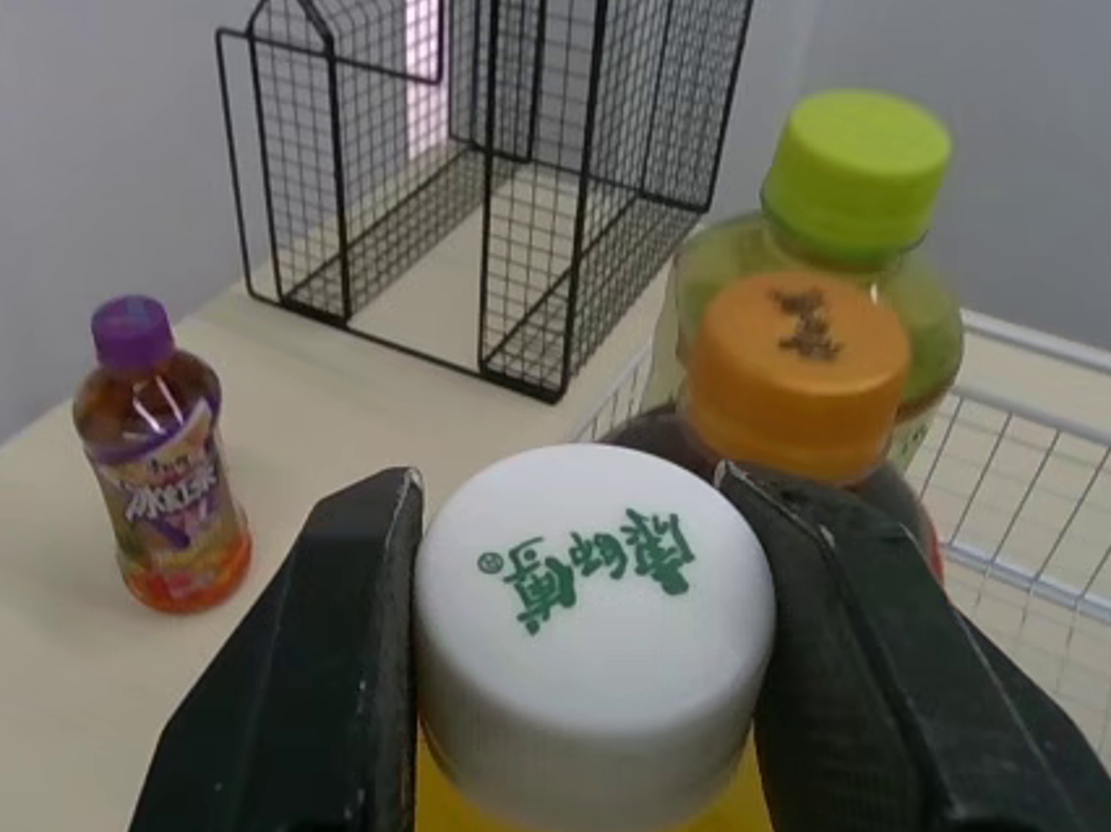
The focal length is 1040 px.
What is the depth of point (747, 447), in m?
0.141
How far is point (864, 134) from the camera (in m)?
0.188
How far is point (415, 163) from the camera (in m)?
0.841
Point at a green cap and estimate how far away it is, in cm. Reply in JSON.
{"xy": [859, 168], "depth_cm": 18.2}
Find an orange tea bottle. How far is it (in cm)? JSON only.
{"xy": [147, 410], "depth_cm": 41.3}
